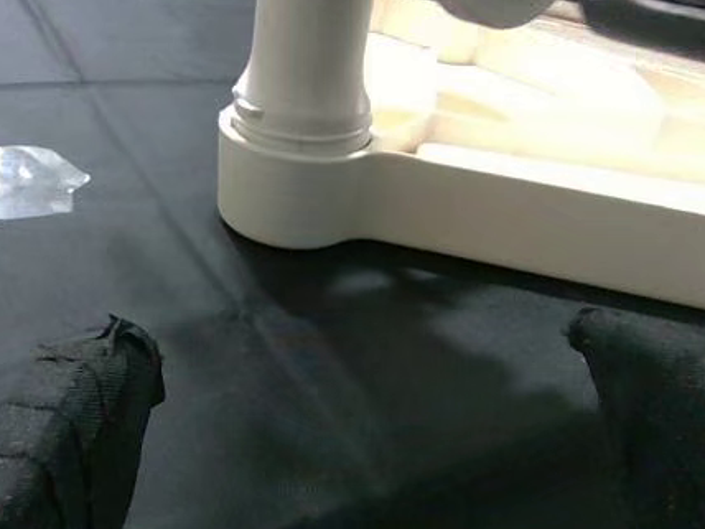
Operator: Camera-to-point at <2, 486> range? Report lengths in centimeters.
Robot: 6.0 cm
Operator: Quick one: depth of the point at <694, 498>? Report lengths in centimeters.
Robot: 7.5 cm
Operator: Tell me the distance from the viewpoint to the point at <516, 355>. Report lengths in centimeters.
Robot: 21.5 cm
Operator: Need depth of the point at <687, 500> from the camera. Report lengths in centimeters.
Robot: 7.7 cm
